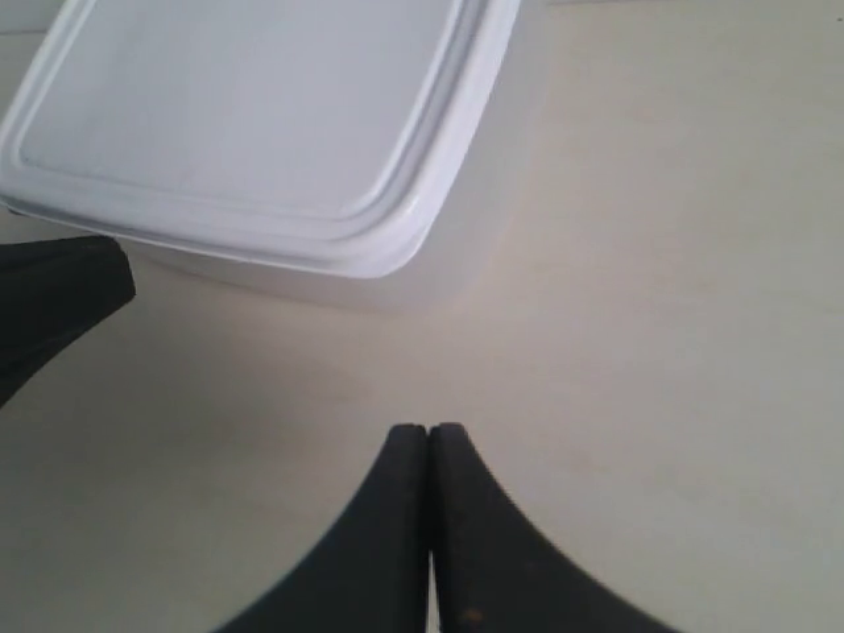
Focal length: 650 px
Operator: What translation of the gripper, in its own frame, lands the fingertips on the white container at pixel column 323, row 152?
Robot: left by 2.8 cm; up by 4.6 cm; forward by 8.8 cm
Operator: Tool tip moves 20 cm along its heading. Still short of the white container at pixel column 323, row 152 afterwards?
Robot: no
